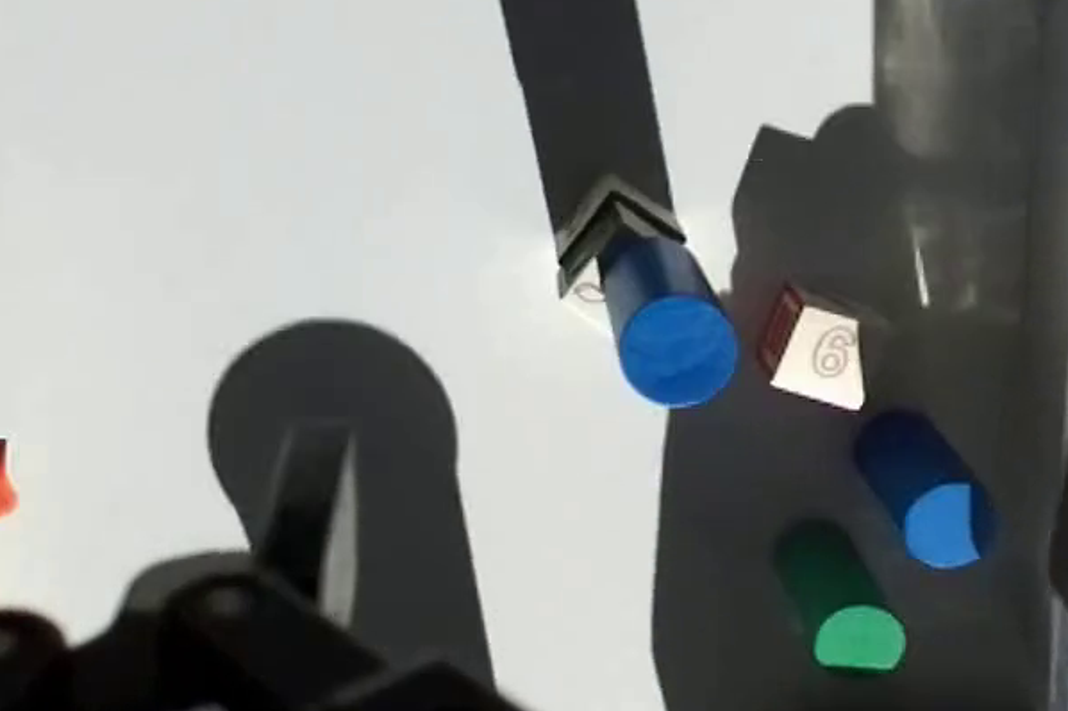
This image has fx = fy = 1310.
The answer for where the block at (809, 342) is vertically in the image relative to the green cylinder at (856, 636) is up.
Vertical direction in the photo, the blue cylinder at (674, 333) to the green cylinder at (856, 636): down.
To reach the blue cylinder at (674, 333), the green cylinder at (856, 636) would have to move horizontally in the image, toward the left.
